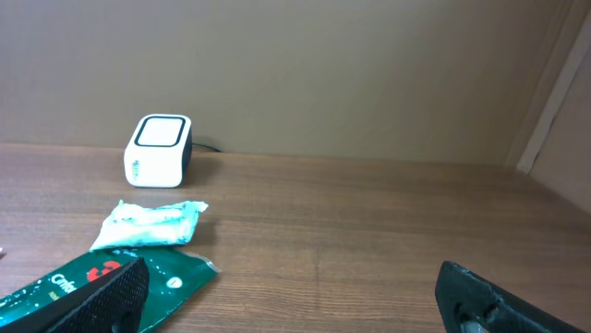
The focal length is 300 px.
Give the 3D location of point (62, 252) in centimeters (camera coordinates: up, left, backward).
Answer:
(-10.1, 26.6, -34.3)

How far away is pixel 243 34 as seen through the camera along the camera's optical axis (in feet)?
1.77

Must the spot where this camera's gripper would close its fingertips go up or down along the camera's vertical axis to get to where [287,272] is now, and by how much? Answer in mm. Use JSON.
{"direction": "down", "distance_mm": 86}

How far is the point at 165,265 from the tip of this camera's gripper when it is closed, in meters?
0.27

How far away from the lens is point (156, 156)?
1.523ft

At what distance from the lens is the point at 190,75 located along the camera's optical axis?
0.56 m

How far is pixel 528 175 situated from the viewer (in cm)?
62.8

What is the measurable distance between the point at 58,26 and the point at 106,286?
63.8cm

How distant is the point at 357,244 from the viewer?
1.284ft

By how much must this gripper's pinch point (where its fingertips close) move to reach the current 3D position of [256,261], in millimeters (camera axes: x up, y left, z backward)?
(-77, 42, -257)

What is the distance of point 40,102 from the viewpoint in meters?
0.57

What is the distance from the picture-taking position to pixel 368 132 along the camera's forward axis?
62.7 centimetres

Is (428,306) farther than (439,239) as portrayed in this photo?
No

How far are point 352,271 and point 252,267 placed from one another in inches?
4.55

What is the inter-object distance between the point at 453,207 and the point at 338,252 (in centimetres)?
23.9

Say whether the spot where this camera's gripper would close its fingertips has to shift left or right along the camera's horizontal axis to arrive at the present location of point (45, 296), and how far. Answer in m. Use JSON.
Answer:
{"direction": "left", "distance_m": 0.223}

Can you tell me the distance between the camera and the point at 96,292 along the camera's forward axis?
0.232ft

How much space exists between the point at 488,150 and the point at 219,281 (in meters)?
0.63

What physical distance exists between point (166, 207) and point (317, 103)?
0.35 meters

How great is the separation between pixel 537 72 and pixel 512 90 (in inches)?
2.05

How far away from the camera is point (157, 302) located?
0.28 meters

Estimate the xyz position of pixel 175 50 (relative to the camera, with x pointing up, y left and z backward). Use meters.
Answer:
(0.211, 0.213, -0.545)

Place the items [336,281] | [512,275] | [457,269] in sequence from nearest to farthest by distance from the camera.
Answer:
[457,269] → [336,281] → [512,275]

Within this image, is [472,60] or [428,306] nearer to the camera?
[428,306]

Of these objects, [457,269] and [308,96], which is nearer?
[457,269]

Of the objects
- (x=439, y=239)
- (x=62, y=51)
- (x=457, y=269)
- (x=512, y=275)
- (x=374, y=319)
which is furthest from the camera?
(x=62, y=51)

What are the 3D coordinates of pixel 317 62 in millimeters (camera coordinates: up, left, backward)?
(194, -46, -563)
